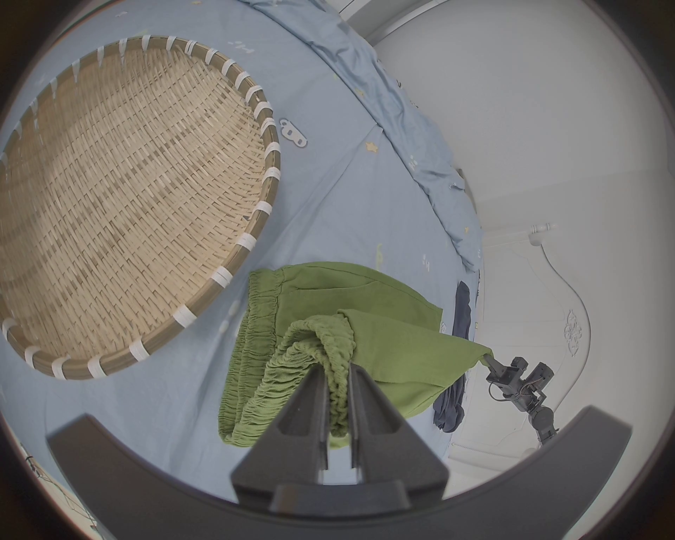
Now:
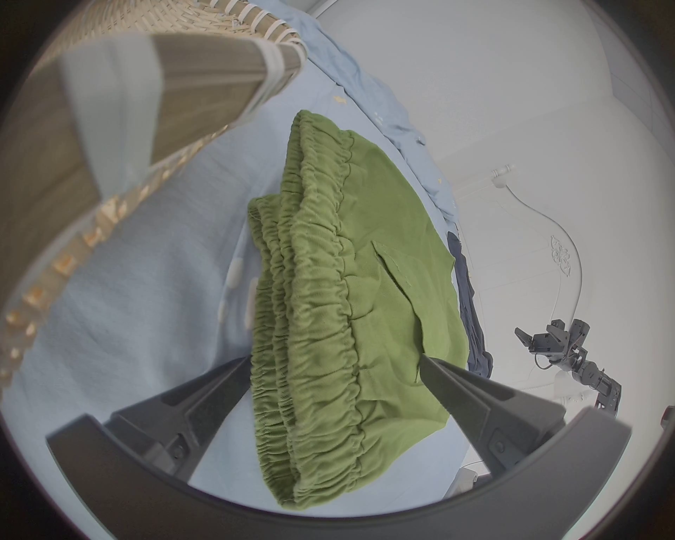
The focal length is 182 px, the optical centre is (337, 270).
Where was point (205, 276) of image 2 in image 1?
[219, 309]
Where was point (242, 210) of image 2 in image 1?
[246, 274]
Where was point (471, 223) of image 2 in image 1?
[496, 274]
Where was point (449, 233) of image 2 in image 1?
[461, 284]
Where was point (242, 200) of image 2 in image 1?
[247, 267]
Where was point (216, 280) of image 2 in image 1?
[224, 311]
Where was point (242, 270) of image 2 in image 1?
[238, 309]
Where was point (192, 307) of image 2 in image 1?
[210, 322]
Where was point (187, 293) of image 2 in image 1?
[209, 315]
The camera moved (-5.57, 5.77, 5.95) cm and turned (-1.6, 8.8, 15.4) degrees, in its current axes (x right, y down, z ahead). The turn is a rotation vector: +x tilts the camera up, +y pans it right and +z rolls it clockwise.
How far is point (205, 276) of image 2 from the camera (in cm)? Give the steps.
In image 1: (219, 309)
Lens distortion: too large to triangulate
Depth ≈ 6.8 cm
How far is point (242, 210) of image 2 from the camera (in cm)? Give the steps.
In image 1: (246, 274)
Lens distortion: too large to triangulate
Depth ≈ 8.8 cm
